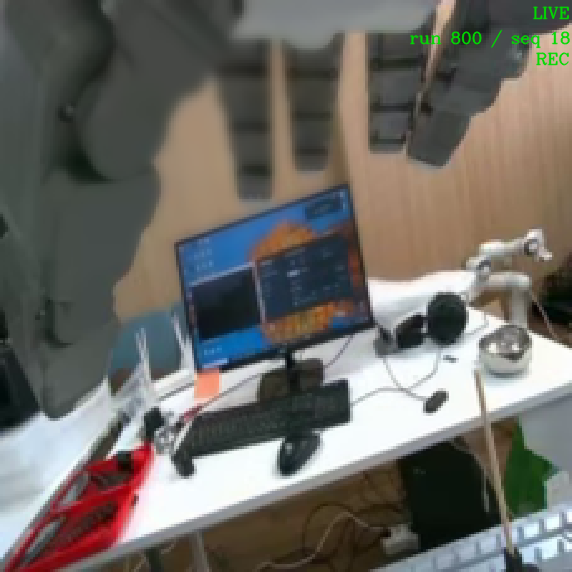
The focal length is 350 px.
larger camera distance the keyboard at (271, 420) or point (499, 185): Point (499, 185).
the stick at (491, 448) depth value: 0.31 m.
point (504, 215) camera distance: 2.63 m.
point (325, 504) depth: 1.75 m.
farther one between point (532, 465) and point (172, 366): Point (172, 366).
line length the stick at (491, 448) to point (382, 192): 2.31 m.
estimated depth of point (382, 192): 2.48 m.
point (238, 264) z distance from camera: 1.05 m.
